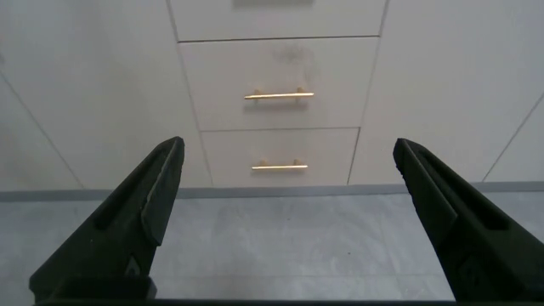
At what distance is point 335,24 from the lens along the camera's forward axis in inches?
20.94

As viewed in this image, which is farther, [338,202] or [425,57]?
[338,202]

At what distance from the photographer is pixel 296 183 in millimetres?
859

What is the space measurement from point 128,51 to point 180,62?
105 millimetres

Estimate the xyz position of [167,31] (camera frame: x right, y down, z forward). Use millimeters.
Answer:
(-200, -237, 543)

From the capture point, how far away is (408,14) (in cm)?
51.9

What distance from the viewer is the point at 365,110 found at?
2.190ft

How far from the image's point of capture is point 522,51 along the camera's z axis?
1.871ft

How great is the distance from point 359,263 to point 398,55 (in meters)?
0.53

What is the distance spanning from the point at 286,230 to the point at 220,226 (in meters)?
0.20

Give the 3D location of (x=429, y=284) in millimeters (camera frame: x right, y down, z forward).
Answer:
(402, 332, 694)

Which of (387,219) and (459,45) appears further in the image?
(387,219)

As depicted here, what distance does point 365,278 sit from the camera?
2.347 ft

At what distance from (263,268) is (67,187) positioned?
67.4 centimetres

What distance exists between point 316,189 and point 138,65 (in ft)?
2.03

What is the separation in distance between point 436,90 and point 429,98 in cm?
2.2

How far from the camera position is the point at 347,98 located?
644 millimetres

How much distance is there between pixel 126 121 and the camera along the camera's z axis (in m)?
0.69

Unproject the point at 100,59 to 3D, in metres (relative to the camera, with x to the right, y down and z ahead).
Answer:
(-0.356, -0.197, 0.582)

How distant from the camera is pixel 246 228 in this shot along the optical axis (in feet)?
2.71

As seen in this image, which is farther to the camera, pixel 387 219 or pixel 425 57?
pixel 387 219
